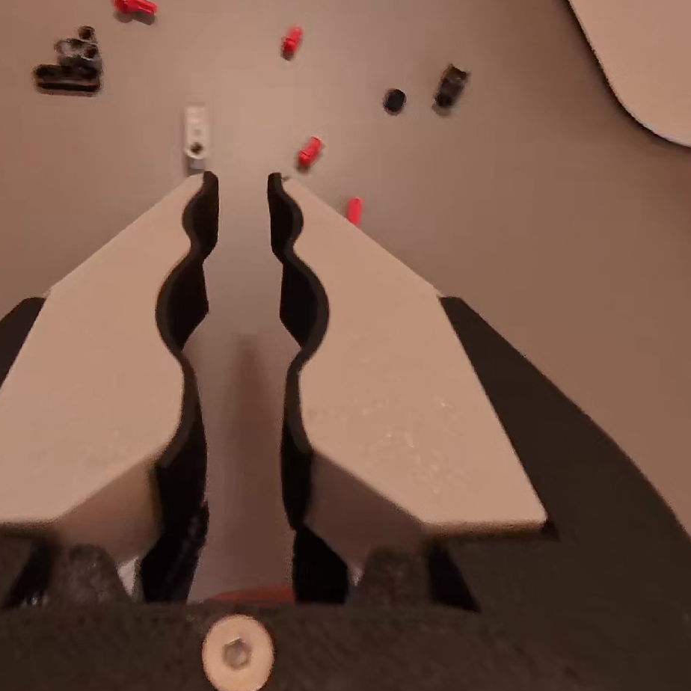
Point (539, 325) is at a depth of 8.4 inches.
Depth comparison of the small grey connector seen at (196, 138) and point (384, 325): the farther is the small grey connector seen at (196, 138).
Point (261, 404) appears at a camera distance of 7.4 inches.
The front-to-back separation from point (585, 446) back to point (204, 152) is 4.2 inches.
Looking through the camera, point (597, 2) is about 9.4 inches away.
